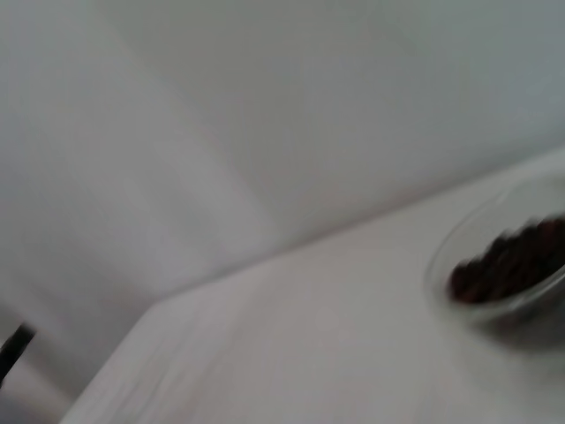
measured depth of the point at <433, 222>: 0.461 m.
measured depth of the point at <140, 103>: 0.615 m.
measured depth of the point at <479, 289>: 0.246 m.
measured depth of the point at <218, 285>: 0.774 m.
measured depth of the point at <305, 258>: 0.612 m.
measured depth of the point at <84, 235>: 0.878 m.
